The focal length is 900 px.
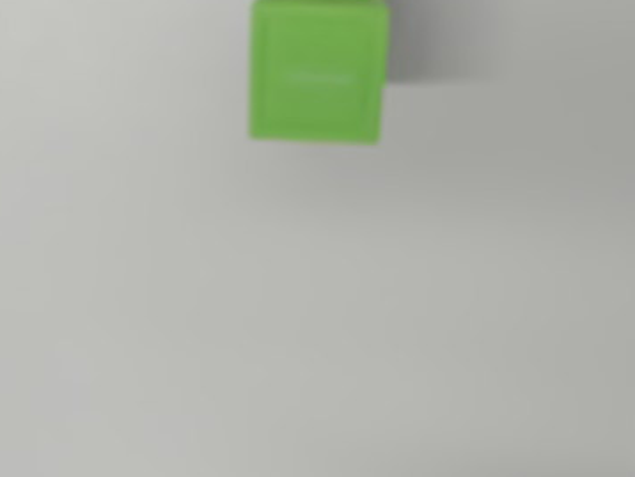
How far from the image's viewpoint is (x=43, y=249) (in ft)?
1.619

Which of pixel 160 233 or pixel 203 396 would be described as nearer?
pixel 160 233

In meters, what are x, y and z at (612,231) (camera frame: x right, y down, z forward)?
(0.159, -0.004, 0.486)

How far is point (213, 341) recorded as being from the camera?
0.512 m

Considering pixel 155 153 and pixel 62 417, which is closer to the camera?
pixel 155 153

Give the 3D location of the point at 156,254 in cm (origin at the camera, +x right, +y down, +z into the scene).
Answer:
(-8.8, 0.9, 49.3)

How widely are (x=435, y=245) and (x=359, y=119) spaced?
0.148m

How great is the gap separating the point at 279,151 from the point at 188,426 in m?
0.174

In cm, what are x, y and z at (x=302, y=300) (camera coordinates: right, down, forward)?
(-0.8, 3.4, 50.2)

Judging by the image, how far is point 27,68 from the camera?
459 millimetres

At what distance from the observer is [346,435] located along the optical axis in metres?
0.531

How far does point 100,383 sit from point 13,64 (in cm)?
18.6

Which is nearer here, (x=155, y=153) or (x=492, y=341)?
(x=155, y=153)

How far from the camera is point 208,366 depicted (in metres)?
0.517

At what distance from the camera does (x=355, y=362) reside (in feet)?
1.690

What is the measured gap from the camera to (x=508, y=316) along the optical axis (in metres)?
0.504

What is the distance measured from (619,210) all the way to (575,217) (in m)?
0.024

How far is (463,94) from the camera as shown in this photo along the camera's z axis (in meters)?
0.461

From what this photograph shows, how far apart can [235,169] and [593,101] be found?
0.190 m

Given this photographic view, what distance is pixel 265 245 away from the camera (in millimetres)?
491

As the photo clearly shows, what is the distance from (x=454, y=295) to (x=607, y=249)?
8.6 centimetres
